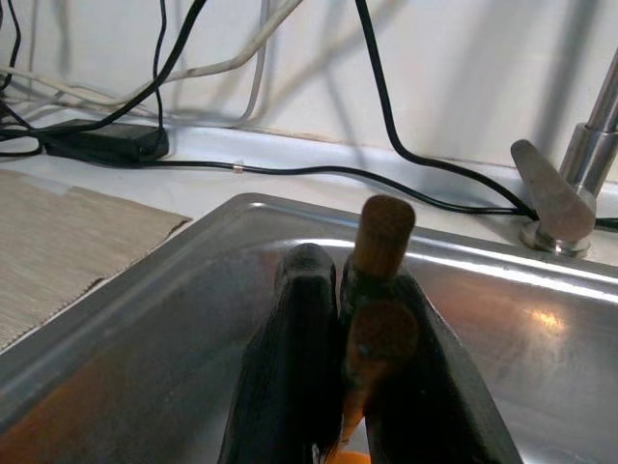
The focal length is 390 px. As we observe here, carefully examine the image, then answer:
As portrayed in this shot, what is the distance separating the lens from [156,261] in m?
0.266

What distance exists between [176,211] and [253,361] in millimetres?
292

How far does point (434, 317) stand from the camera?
0.071 m

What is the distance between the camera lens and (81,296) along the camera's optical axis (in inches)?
9.21

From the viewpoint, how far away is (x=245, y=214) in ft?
1.074

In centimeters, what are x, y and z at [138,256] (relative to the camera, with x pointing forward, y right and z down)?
(27.2, -12.1, 2.0)

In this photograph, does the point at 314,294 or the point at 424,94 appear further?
the point at 424,94

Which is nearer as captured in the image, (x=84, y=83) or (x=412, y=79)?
(x=412, y=79)

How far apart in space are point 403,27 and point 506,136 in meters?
0.125

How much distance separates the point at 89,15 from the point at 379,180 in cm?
38.8

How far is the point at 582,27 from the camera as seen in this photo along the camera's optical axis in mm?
275

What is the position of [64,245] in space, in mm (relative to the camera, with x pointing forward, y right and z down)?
(283, -181, 12)

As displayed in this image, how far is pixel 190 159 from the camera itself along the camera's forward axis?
42.5 centimetres

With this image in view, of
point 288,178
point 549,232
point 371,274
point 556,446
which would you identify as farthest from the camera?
point 288,178

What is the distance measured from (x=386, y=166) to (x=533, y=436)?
0.817 feet

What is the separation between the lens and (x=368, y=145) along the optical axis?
1.215 ft

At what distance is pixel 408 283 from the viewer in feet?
0.246

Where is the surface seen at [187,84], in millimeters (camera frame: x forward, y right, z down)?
(419, -133, -157)

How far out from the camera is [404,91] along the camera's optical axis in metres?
0.338

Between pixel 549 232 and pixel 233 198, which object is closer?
pixel 549 232

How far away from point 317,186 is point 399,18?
15.9 centimetres

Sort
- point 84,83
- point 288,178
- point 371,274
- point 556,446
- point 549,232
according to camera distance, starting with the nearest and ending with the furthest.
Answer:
point 371,274
point 549,232
point 556,446
point 288,178
point 84,83

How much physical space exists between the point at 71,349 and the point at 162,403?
0.076m
